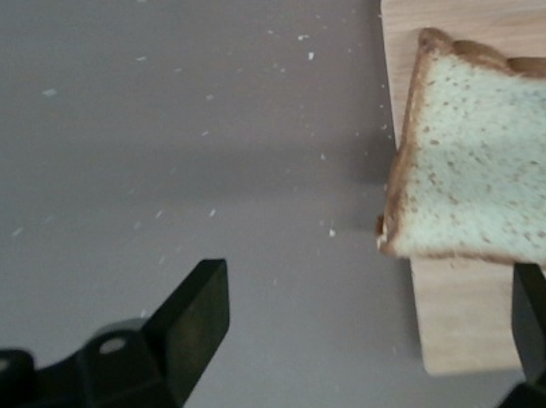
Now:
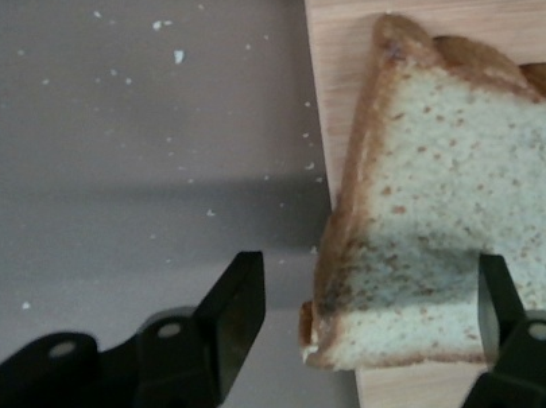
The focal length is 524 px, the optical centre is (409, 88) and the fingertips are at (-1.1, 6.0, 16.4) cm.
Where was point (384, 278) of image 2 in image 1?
[427, 189]
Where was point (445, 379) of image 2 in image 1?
[475, 289]
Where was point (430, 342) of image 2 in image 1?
[458, 241]
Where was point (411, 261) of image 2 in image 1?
[444, 179]
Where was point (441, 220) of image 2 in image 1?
[460, 151]
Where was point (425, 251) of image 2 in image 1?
[452, 172]
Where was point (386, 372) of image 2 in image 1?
[432, 271]
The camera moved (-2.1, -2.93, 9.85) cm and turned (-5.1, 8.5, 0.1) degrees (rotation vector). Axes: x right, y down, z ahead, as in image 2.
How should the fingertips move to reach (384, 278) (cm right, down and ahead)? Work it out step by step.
Match in image 1: (427, 189)
Lens distortion: small
Corrected for the turn = (427, 189) rotated by (5.1, -8.5, -0.1) degrees = (349, 142)
Disparity in y = 142 − 278 = -136 px
Pixels from centre = 142 − 88 = 54 px
Depth = (focal length × move down − pixels from centre × move ahead) ÷ disparity = (524 × (-2.93) − 54 × 9.85) ÷ (-136) = (-1535.32 − 531.9) ÷ (-136) = -2067.22 ÷ (-136) = 15.2 cm
Right of the camera = (x − centre x) × depth ÷ focal length = (384 − 409) × 15.2 ÷ 524 = -0.7 cm
Down from the camera = (y − centre y) × depth ÷ focal length = (278 − 88) × 15.2 ÷ 524 = 5.5 cm
Offset = (right, down, depth) − fingertips = (-0.7, 5.5, 15.2) − (-1.1, 6.0, 16.4) = (0.4, -0.5, -1.2) cm
Between the fingers? yes
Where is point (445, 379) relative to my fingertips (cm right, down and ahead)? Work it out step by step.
Match in image 1: (475, 289)
Lens distortion: small
Corrected for the turn = (475, 289) rotated by (5.1, -8.5, -0.1) degrees = (396, 236)
Disparity in y = 236 − 379 = -143 px
Pixels from centre = 236 − 88 = 148 px
Depth = (focal length × move down − pixels from centre × move ahead) ÷ disparity = (524 × (-2.93) − 148 × 9.85) ÷ (-143) = (-1535.32 − 1457.8) ÷ (-143) = -2993.12 ÷ (-143) = 20.9 cm
Right of the camera = (x − centre x) × depth ÷ focal length = (445 − 409) × 20.9 ÷ 524 = 1.4 cm
Down from the camera = (y − centre y) × depth ÷ focal length = (379 − 88) × 20.9 ÷ 524 = 11.6 cm
Offset = (right, down, depth) − fingertips = (1.4, 11.6, 20.9) − (-1.1, 6.0, 16.4) = (2.5, 5.6, 4.5) cm
Between the fingers? no
